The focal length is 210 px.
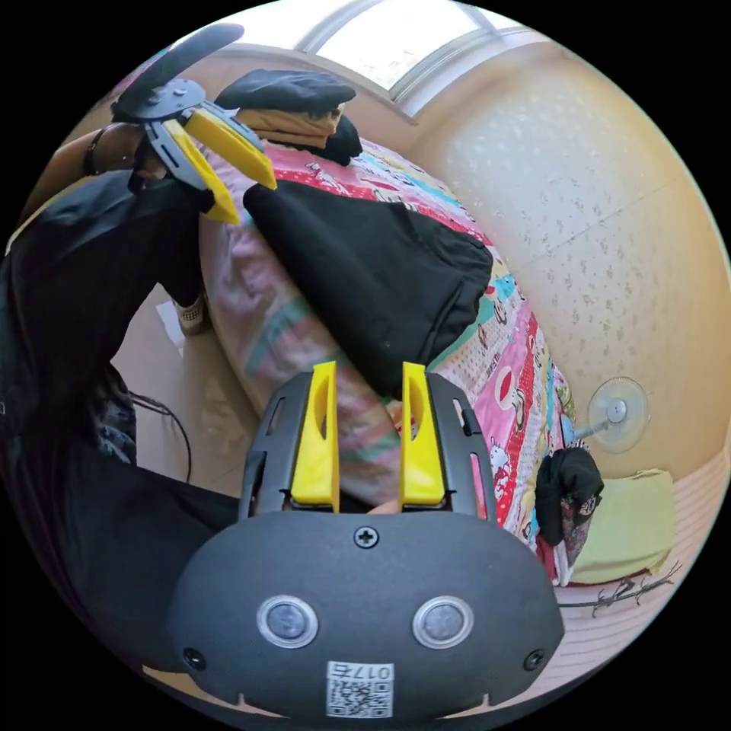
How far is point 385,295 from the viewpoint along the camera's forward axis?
237 millimetres

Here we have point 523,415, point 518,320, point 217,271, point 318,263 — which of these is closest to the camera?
point 318,263

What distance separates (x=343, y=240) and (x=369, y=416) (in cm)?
21.1

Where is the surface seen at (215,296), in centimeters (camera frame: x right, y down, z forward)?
(-26.2, -13.3, 30.7)

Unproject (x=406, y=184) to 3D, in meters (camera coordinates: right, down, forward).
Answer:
(0.163, -0.726, 0.628)

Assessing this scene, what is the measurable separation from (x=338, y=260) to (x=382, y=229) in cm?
13.8

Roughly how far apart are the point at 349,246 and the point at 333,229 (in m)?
0.035

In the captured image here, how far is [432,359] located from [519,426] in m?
0.396

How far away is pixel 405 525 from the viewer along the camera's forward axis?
0.046 meters

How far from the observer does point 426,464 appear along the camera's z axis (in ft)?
0.221

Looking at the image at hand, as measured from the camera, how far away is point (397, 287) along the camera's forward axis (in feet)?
0.853

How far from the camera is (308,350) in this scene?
0.722 feet

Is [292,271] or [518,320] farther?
[518,320]

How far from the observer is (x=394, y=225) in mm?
311

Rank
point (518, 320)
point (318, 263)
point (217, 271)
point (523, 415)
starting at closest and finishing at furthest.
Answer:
point (318, 263) < point (217, 271) < point (523, 415) < point (518, 320)

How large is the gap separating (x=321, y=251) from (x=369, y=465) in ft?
0.770

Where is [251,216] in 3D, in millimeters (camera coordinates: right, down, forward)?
(-143, -196, 204)

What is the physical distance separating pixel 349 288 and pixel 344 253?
0.158 ft

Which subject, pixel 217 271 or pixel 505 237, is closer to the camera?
pixel 217 271

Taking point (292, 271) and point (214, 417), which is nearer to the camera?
point (292, 271)

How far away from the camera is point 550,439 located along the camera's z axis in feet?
2.229

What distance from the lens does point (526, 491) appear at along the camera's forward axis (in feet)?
1.333

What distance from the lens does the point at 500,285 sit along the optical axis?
85.2cm
